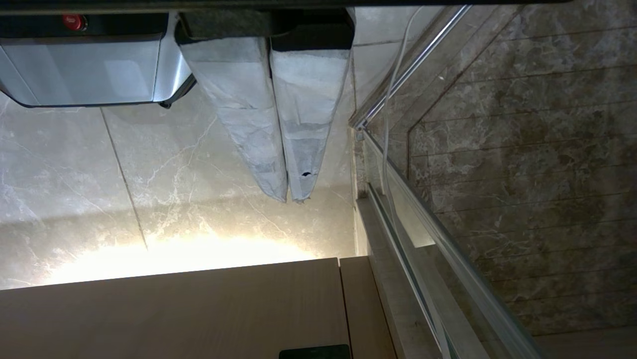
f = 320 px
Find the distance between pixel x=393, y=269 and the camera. 51.1 cm.
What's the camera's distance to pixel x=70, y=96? 48.0 cm, roughly.
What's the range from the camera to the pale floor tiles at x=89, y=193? Estimated at 79.2 cm.
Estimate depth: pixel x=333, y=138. About 76.8 cm from the camera.
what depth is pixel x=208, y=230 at 84.0 cm.
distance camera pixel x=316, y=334 46.9 cm.
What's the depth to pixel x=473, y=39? That's 67.2 cm.
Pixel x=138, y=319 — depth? 53.2 cm or so.
